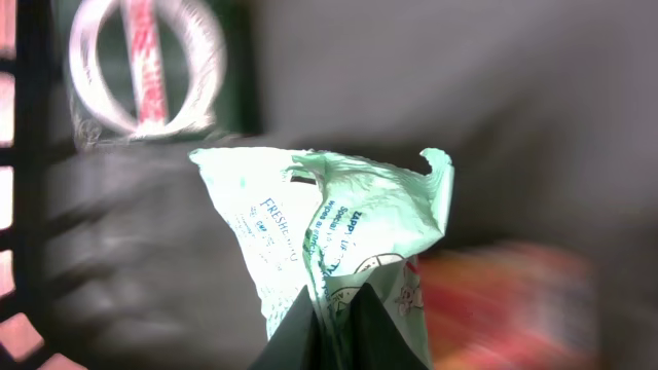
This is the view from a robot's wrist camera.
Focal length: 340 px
For this image, determine the depth of pixel column 49, row 162.
[A] 14.8cm
[B] 21.6cm
Answer:
[A]
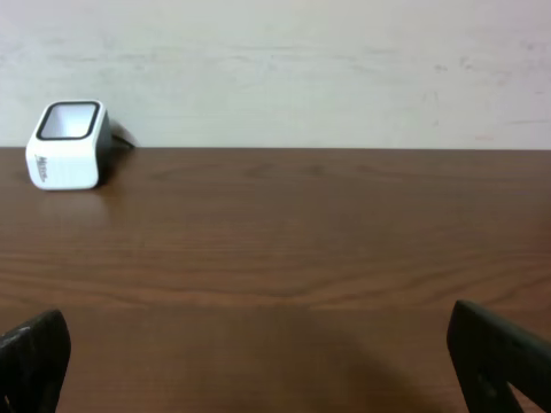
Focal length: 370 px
For this image, determine the depth of pixel column 536, row 240.
[A] 87.8cm
[B] 41.1cm
[C] 187.5cm
[D] 19.2cm
Answer:
[B]
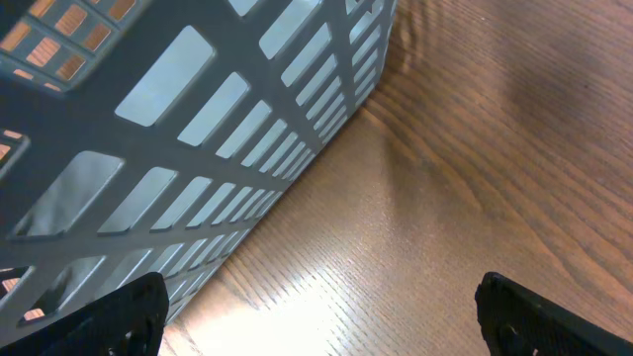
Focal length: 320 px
For this image, determine the depth of pixel column 192, row 204.
[A] 6.2cm
[B] 12.5cm
[C] 3.1cm
Answer:
[B]
